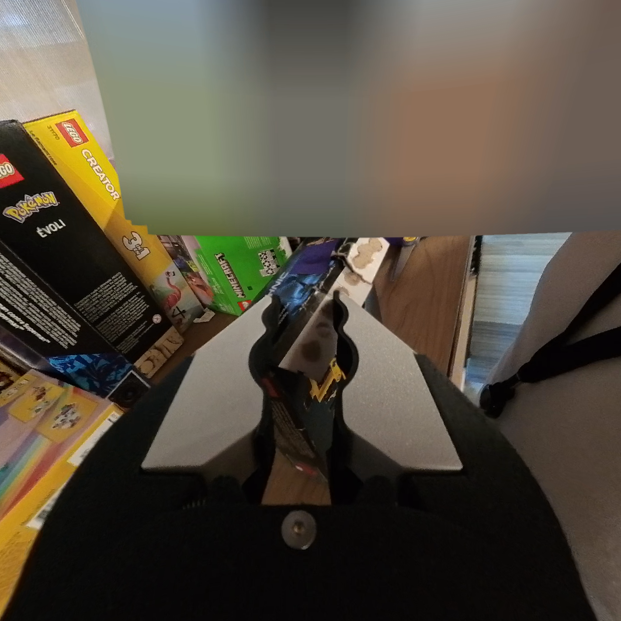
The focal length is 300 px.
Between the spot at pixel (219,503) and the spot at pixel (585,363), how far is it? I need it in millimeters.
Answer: 213 mm.
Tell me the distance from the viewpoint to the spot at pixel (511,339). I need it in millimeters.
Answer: 1632 mm.
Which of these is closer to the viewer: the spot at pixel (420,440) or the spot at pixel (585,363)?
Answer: The spot at pixel (420,440).
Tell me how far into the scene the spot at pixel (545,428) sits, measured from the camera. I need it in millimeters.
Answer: 189 mm.
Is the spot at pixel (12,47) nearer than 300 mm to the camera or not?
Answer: Nope.
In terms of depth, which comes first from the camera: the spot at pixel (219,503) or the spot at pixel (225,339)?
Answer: The spot at pixel (219,503).
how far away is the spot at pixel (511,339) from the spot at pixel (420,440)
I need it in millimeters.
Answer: 1901 mm.
